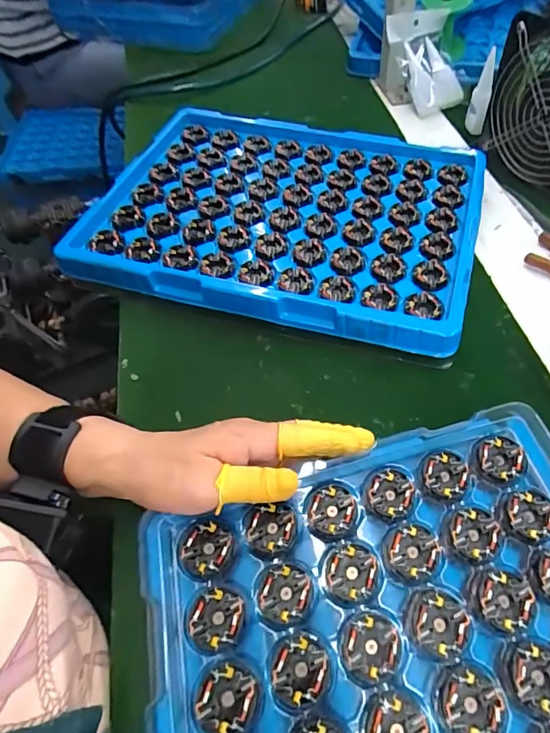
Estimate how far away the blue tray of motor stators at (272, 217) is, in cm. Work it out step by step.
Endpoints: (64, 235), (467, 303)
Real size ≈ 42.6 cm
Apparent size = sqrt((467 - 64)^2 + (303 - 235)^2) = 409 px
Focal length ≈ 440 px
Depth = focal length * real size / apparent size = 440 * 42.6 / 409 = 45.8 cm
